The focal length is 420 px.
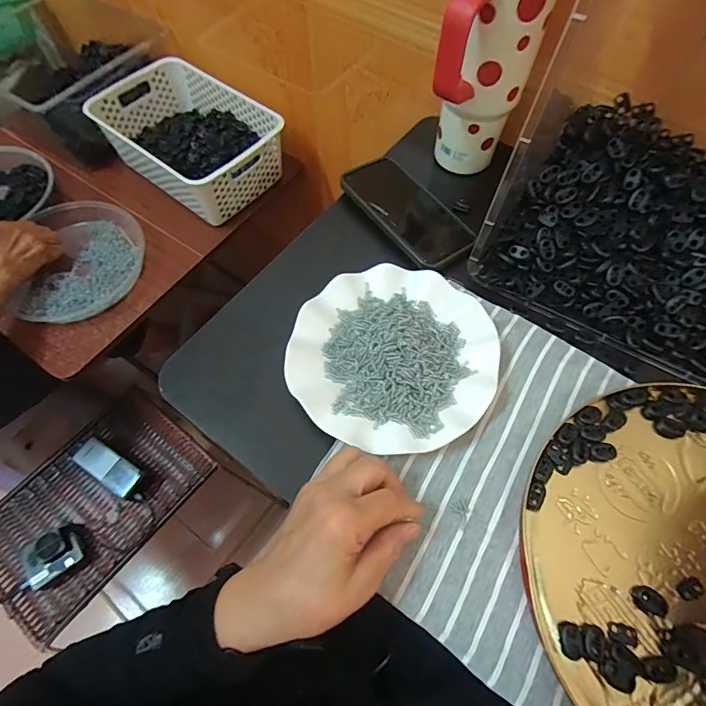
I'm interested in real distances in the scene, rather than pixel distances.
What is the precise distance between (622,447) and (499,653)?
0.19m

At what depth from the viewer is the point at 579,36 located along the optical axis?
39.1cm

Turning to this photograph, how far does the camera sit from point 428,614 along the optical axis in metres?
0.30

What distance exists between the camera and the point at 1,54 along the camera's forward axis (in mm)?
973

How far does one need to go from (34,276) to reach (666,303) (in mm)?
858

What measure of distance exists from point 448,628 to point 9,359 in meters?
0.84

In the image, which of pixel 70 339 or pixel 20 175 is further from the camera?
pixel 20 175

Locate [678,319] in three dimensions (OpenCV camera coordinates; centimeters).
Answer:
(30.0, -3.0, 38.1)

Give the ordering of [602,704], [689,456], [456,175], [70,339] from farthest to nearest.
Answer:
[70,339]
[456,175]
[689,456]
[602,704]

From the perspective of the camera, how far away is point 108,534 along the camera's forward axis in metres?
0.73

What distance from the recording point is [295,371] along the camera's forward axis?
0.37 m

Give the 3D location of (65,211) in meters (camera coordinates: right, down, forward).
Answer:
(-0.496, -0.245, 0.722)

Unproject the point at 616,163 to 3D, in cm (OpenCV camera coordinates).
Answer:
(24.6, -17.7, 38.5)

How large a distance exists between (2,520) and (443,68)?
0.97 meters

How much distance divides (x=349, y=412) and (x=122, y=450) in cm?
63.1

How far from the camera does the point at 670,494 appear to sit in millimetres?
337

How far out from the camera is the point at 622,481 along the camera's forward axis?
13.50 inches

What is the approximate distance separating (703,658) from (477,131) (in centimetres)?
49.4

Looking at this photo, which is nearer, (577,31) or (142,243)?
(577,31)

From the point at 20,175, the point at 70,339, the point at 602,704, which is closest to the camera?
the point at 602,704

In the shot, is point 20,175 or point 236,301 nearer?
point 236,301

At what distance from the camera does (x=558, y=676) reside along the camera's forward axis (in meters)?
0.28

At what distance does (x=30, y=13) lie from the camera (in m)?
1.00
